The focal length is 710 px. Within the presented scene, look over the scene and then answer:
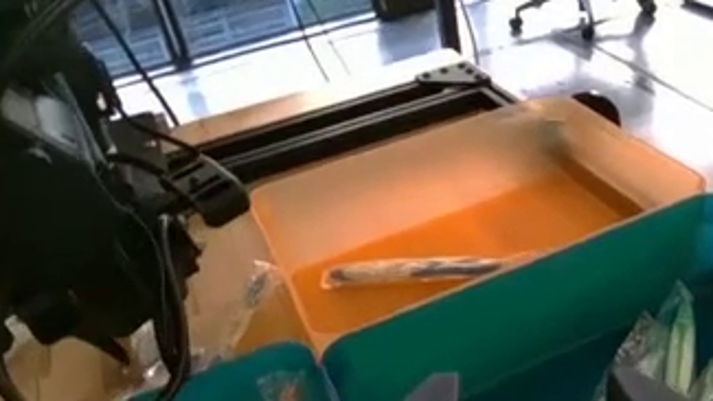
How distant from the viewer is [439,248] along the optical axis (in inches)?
20.18

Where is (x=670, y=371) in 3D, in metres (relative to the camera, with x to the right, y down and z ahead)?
(0.161, 0.087, 0.339)

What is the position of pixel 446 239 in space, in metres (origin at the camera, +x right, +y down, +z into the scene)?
(0.067, 0.029, 0.519)

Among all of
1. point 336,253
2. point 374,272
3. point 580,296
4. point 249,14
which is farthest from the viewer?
point 249,14

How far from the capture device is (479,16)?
11.747 feet

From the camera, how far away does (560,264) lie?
377 mm

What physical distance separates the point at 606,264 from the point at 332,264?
8.32 inches

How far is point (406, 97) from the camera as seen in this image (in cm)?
74.1

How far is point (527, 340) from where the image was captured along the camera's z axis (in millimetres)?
384

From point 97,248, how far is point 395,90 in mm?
483

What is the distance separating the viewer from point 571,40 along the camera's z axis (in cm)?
315.4

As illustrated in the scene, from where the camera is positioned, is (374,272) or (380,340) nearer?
(380,340)

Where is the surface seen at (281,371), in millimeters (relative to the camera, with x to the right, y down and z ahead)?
(-35, 84, 353)

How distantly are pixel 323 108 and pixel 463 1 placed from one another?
310.3 centimetres

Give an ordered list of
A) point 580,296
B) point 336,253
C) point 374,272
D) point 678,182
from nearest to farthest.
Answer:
point 580,296 → point 678,182 → point 374,272 → point 336,253

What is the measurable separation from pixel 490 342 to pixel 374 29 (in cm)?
336.0

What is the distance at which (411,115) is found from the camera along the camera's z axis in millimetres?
691

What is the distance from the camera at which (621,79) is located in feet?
8.905

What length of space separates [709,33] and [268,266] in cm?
297.8

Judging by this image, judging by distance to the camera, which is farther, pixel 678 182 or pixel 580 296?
pixel 678 182

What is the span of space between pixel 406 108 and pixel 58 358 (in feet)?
1.237

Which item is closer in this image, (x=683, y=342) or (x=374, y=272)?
(x=683, y=342)

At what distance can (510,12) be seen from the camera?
3.508 m
